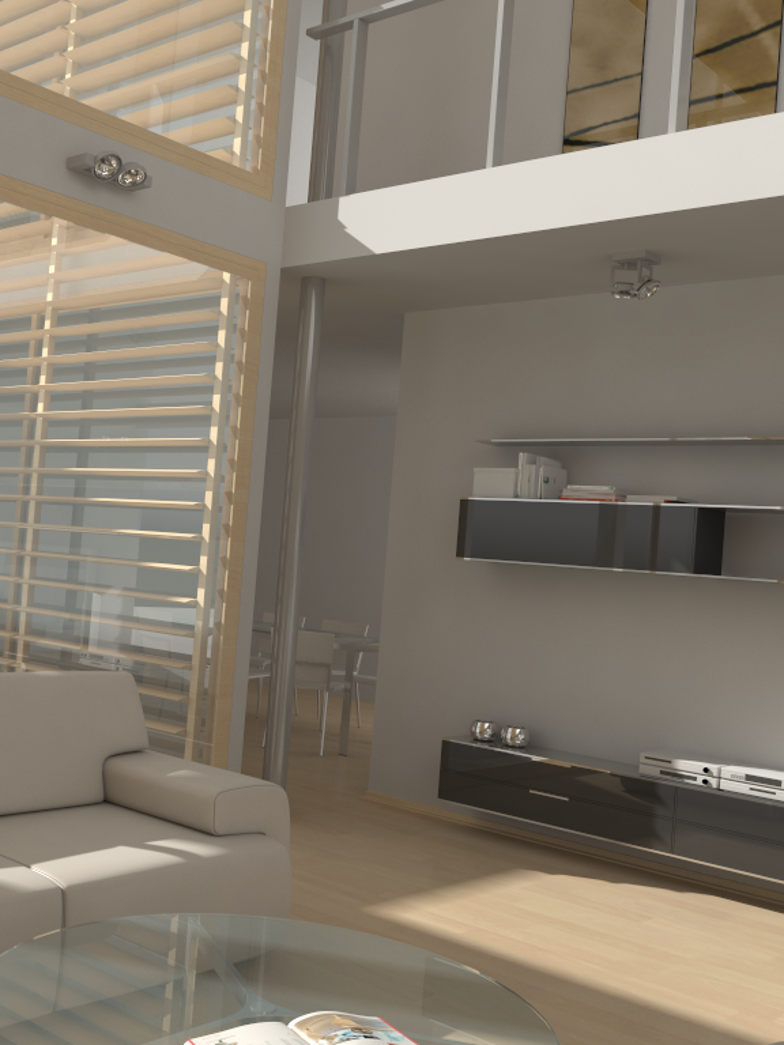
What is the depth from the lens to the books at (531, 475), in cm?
592.3
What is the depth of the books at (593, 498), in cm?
564.9
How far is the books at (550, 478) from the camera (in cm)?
586.2
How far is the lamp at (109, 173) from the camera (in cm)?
501.3
